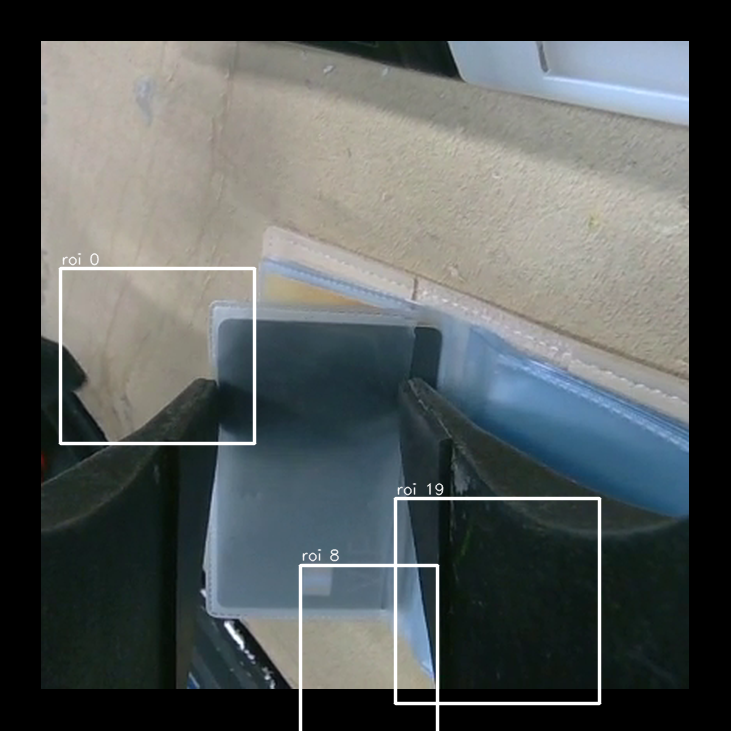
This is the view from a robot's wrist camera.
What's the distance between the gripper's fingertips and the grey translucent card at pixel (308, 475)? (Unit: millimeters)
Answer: 23 millimetres
